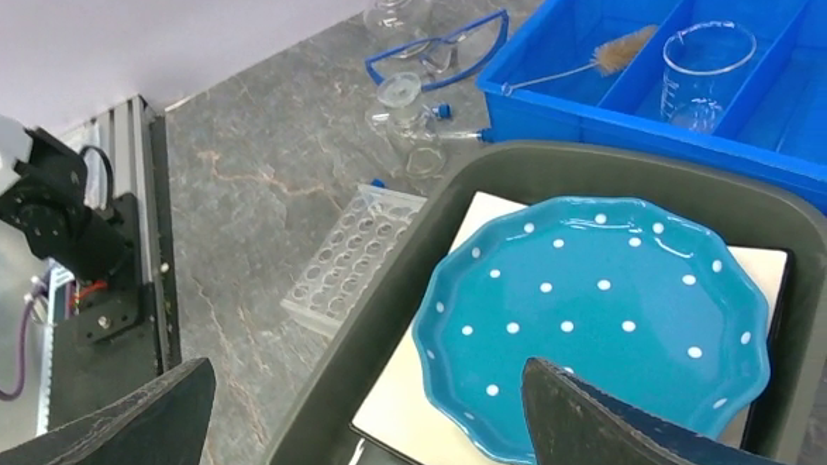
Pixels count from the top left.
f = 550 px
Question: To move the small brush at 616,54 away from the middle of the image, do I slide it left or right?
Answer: Right.

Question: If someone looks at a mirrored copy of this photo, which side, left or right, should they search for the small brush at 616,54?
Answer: Left.

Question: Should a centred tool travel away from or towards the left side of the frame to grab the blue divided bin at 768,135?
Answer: Away from.

